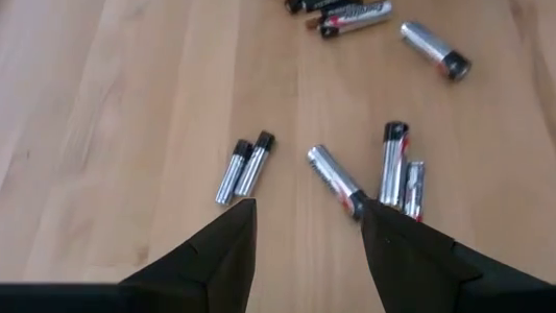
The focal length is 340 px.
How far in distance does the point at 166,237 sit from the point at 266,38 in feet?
0.516

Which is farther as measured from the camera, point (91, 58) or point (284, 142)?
point (91, 58)

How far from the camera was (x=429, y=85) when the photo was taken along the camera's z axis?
0.205 m

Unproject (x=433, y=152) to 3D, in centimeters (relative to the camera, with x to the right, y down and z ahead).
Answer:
(8.8, -0.2, 18.9)

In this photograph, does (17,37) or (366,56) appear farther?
(17,37)

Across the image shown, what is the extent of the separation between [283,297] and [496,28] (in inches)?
8.18

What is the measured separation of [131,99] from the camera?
26.5 cm

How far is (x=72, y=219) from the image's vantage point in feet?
0.777

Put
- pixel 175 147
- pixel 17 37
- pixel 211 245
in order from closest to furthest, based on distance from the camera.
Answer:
pixel 211 245 → pixel 175 147 → pixel 17 37

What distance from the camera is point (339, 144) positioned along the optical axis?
8.11 inches

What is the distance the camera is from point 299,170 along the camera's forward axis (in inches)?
8.13

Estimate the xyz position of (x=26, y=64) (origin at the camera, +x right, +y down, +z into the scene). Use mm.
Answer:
(-234, -86, 316)

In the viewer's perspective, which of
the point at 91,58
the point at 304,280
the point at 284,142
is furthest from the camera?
the point at 91,58

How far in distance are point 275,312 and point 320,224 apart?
0.052 metres

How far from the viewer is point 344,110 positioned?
214 mm

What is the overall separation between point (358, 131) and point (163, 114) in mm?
142

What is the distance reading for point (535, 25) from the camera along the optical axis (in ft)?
0.660

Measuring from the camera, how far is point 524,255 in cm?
16.0

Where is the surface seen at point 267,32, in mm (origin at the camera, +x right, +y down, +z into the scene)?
(-8, -93, 254)

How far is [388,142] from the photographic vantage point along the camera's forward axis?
0.188 metres

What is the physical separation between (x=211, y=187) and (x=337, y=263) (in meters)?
0.092

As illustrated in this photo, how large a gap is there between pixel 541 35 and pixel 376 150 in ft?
0.402

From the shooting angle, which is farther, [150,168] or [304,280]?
[150,168]
